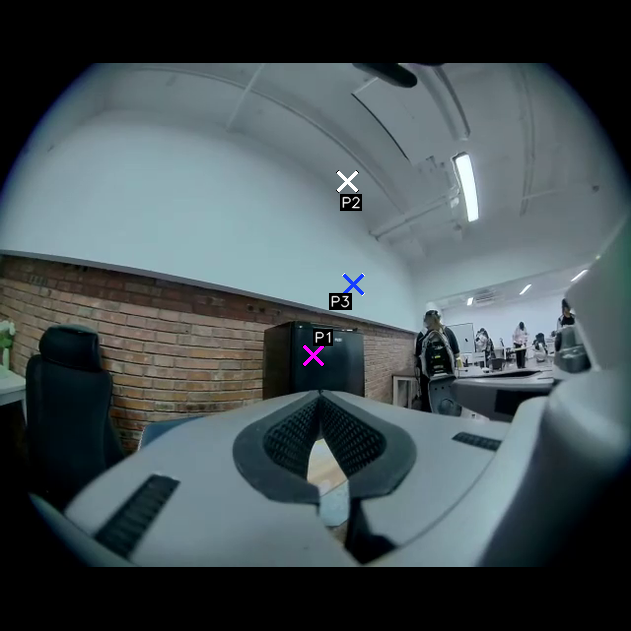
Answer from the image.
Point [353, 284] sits 4.8 feet from the camera.
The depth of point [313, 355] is 1.9 feet.
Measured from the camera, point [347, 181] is 5.1 feet away.
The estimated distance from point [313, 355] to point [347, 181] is 7.2 feet.
